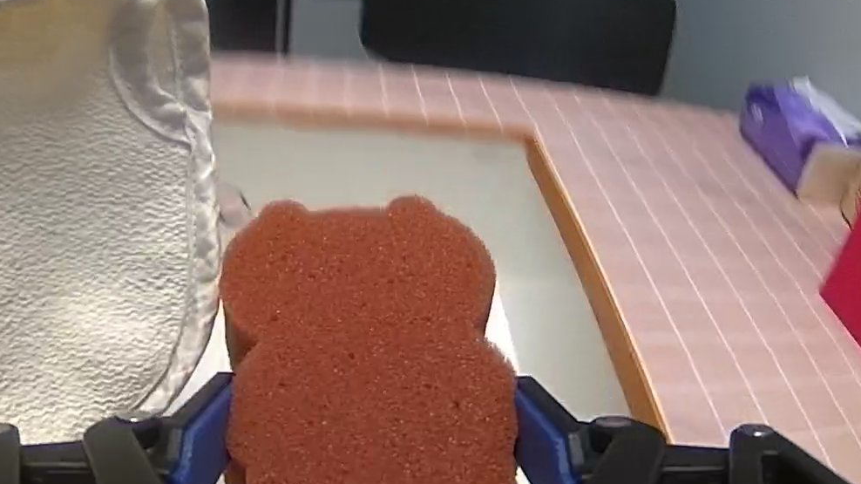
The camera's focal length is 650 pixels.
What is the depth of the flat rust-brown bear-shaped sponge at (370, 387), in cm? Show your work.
True size ≈ 6.0 cm
Opposite edges: (232, 392), (514, 383)
Size in the image = √((514 - 232)² + (392 - 383)²) = 282 px
Distance from the camera = focal length × true size / size in the image = 650 × 6.0 / 282 = 13.8 cm
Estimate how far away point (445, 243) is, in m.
0.168
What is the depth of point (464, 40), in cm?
76.5
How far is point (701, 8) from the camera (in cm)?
93.7
